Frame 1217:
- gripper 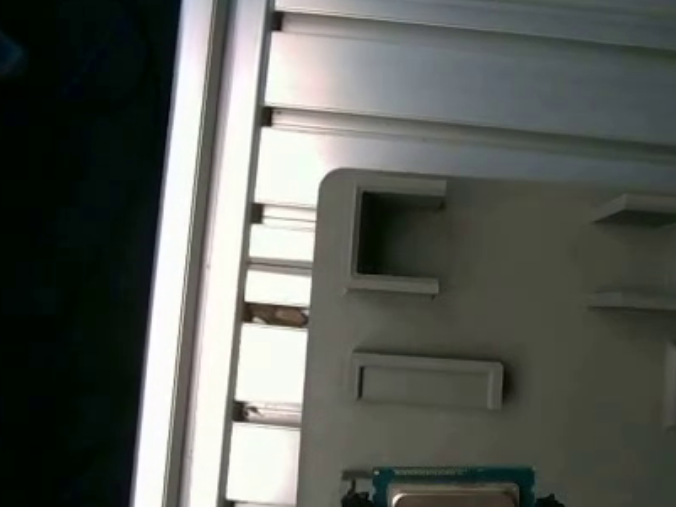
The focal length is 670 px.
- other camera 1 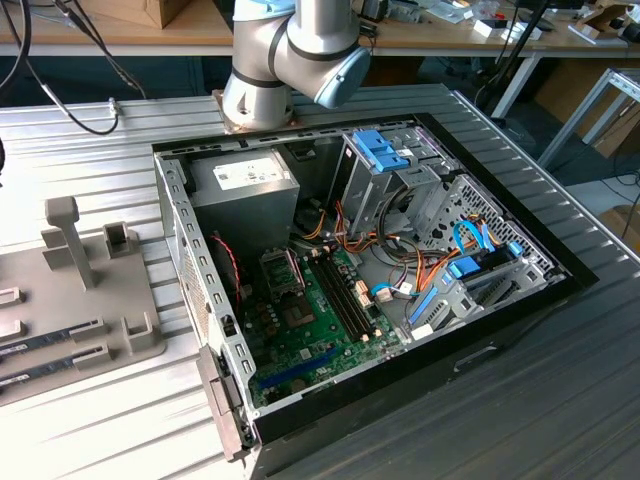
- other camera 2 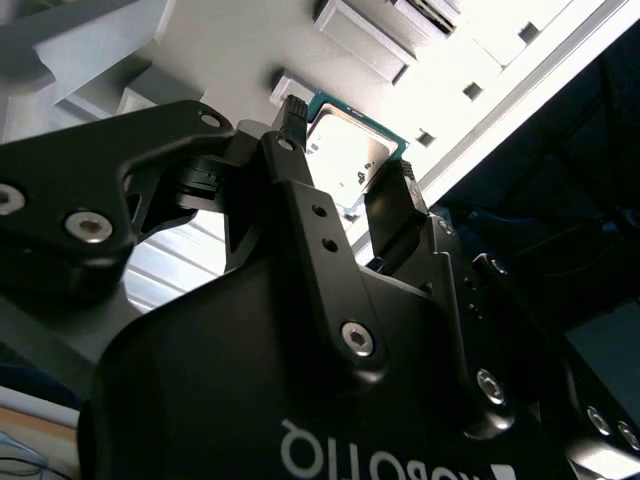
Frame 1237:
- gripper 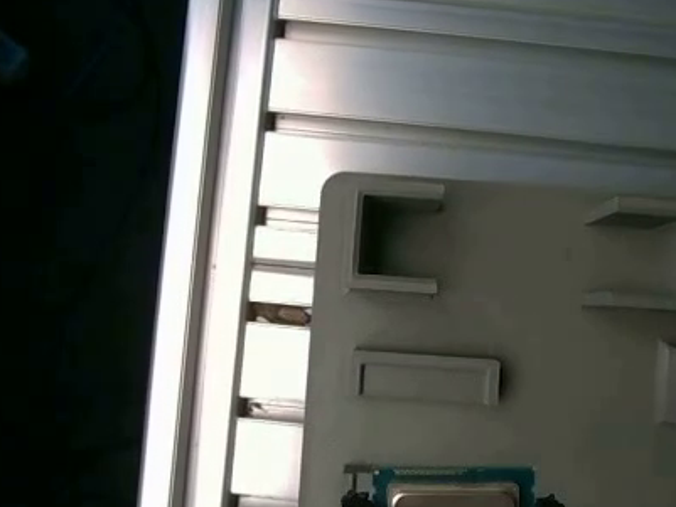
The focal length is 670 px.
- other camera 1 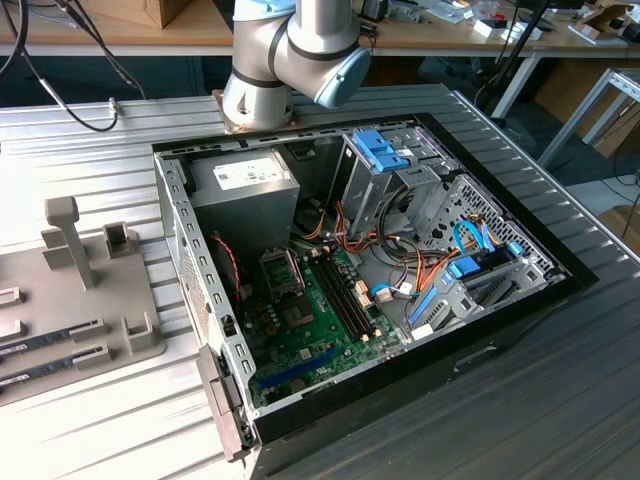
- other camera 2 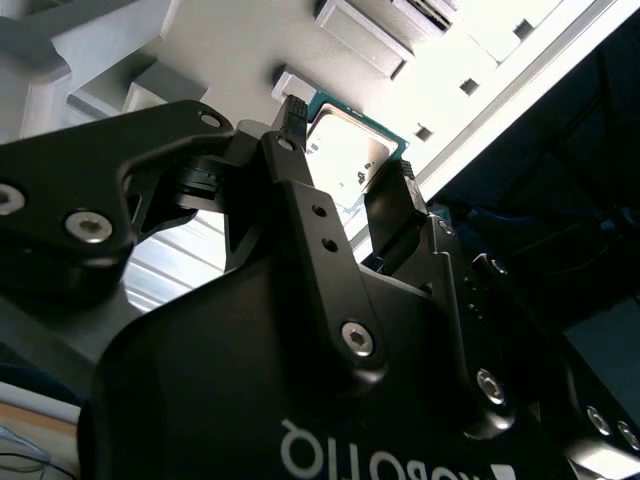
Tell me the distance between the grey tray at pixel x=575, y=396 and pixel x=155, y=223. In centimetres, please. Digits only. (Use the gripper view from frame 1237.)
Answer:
98.0
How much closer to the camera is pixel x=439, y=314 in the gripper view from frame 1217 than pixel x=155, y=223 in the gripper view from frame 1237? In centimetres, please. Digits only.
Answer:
89.2
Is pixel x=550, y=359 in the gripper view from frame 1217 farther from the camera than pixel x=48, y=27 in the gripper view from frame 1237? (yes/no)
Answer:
No.
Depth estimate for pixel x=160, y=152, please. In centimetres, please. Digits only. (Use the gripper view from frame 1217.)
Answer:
114.7
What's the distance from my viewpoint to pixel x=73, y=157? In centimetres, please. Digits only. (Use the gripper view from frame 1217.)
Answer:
115.7
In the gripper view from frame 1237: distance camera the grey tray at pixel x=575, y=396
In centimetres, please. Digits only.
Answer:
25.9
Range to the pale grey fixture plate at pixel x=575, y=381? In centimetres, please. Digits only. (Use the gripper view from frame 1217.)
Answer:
25.1
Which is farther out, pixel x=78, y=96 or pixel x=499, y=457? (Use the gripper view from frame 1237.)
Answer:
pixel x=78, y=96
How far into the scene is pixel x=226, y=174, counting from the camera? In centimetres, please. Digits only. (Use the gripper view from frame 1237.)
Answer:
28.7
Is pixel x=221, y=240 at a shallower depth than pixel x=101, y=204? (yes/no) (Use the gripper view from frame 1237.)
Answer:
Yes.
